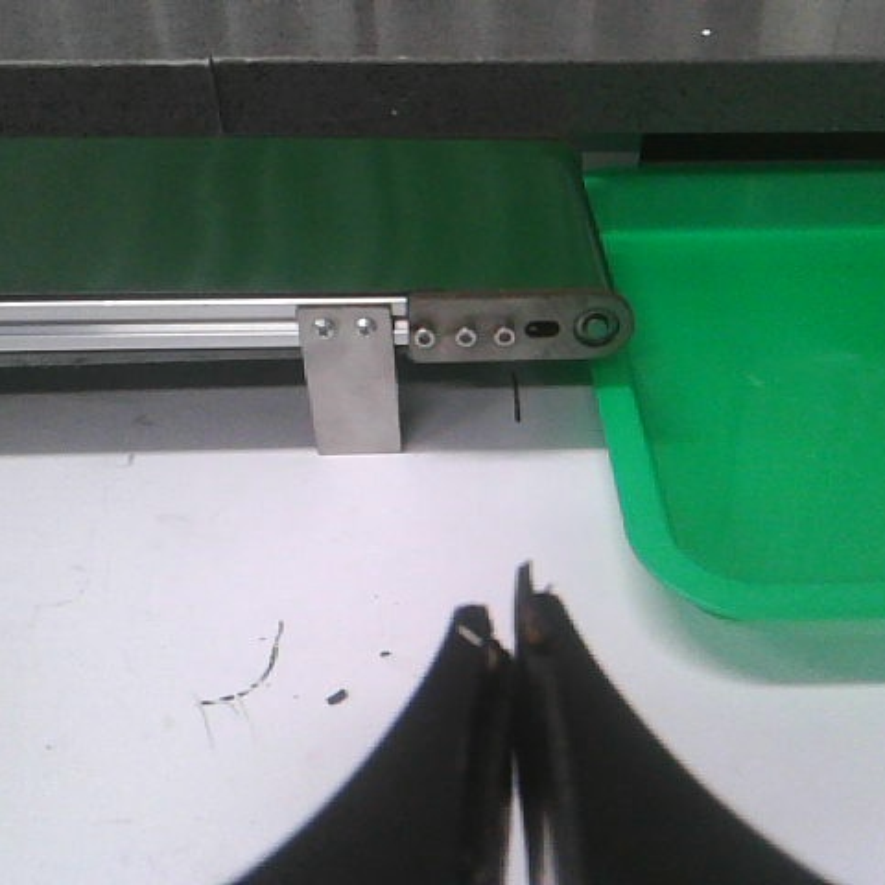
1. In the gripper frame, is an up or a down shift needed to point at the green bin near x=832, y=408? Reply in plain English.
In the tool frame, the vertical direction toward the green bin near x=832, y=408 is down.
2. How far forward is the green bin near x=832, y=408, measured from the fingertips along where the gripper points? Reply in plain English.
Projected onto the approach axis, the distance from the fingertips to the green bin near x=832, y=408 comes to 0.269 metres.
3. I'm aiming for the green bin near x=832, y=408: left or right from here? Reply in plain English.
The side of the gripper that the green bin near x=832, y=408 is on is the right.
